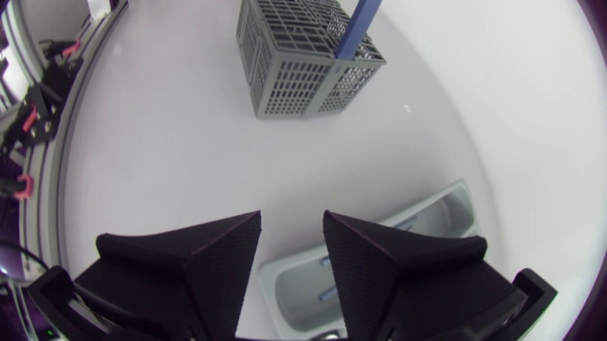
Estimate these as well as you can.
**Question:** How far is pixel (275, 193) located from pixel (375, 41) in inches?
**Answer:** about 20.6 inches

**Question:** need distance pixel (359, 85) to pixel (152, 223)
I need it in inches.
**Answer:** about 11.9 inches

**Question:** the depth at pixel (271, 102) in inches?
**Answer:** about 9.9 inches

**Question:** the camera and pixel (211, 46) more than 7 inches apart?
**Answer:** yes

